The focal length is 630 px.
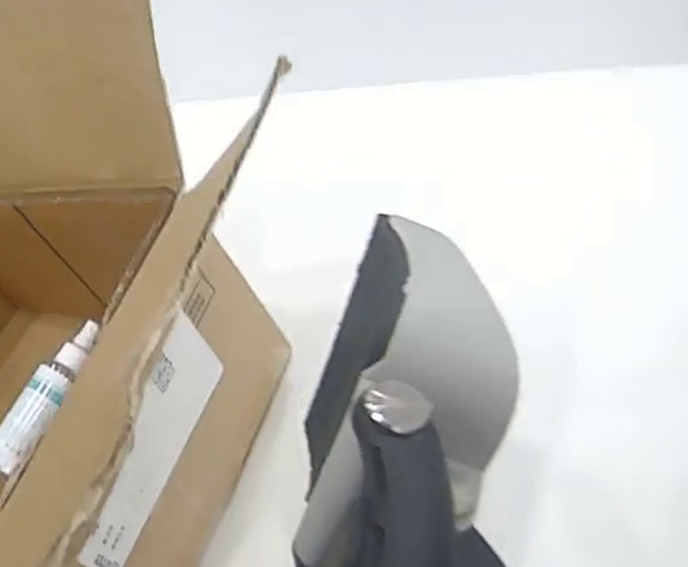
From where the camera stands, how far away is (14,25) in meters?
0.316

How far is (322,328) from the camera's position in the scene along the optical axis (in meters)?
0.442

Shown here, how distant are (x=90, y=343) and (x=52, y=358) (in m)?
0.062

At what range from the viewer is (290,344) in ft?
1.445

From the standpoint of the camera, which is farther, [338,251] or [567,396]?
[338,251]

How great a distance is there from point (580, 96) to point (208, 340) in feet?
1.102

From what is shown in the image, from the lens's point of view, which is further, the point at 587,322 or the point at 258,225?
the point at 258,225

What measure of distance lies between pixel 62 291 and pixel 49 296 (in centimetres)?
2.9

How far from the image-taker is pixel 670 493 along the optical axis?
13.10 inches

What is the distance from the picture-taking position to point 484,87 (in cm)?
53.9

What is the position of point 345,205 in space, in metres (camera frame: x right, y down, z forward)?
(-0.003, -0.057, 0.505)

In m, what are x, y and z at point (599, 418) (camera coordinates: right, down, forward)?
(0.124, 0.070, 0.362)

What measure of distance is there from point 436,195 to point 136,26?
0.866ft

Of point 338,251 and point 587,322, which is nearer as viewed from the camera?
point 587,322

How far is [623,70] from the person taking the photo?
1.664 feet

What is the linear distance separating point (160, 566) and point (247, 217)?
297 mm

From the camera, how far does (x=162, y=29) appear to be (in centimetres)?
225.7

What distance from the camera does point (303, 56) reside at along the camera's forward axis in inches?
71.75

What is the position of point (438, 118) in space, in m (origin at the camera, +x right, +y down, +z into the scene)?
(0.070, -0.128, 0.533)

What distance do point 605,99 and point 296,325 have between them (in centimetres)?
27.0

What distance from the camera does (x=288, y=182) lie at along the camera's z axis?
1.785 ft
